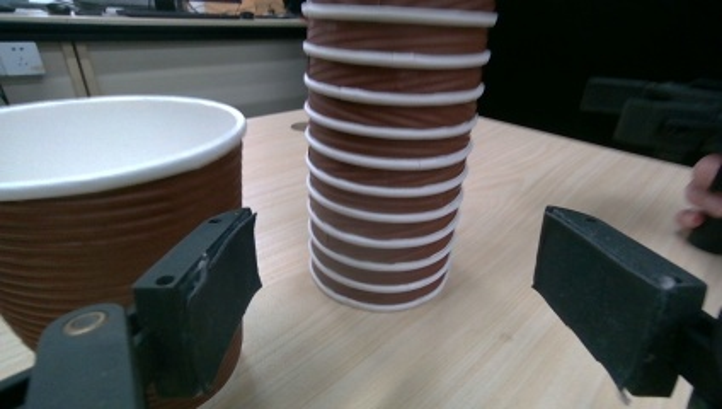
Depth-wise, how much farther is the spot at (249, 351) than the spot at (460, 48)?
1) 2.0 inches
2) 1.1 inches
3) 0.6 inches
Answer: 2
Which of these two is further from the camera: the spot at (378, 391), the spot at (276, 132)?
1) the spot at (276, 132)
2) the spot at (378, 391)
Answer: 1
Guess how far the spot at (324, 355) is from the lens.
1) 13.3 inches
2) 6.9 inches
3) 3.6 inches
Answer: 2
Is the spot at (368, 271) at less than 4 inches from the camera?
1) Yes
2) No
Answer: 2
